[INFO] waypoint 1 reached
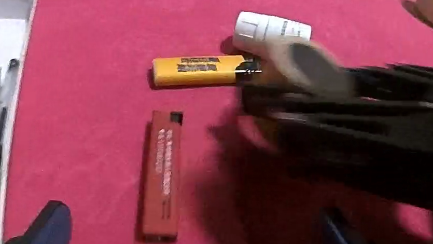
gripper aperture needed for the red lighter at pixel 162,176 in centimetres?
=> 1.7 centimeters.
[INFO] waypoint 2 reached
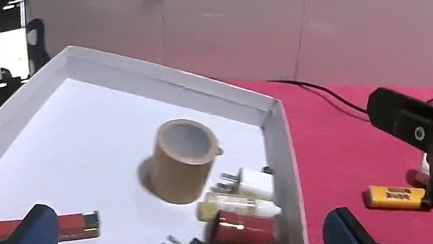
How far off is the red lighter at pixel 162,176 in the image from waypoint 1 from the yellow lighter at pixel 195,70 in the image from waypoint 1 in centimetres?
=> 8.8 centimeters.
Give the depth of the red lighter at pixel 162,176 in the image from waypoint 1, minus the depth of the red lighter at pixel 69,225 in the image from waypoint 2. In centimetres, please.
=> -3.4 centimeters.
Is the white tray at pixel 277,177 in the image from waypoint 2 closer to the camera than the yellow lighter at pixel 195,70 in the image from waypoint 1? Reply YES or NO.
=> NO.
